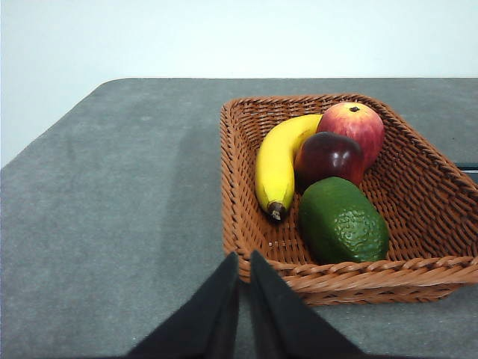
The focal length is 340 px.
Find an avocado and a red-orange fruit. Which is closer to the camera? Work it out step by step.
Avocado: at (343, 220), depth ≈ 23.3 cm
Red-orange fruit: at (352, 123), depth ≈ 33.4 cm
Depths: 23.3 < 33.4
Closer: avocado
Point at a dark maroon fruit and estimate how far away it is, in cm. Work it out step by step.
Pixel: (328, 156)
Edge pixels: (294, 164), (363, 154)
Apparent size = √((363 − 294)² + (164 − 154)²) = 70 px
Actual size ≈ 6.2 cm
Depth = focal length × actual size / apparent size = 340 × 6.2 / 70 = 30.1 cm
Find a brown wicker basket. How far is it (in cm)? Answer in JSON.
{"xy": [418, 270], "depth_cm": 19.2}
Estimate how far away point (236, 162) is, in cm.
29.0
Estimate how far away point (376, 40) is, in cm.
67.6
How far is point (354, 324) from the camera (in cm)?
23.0
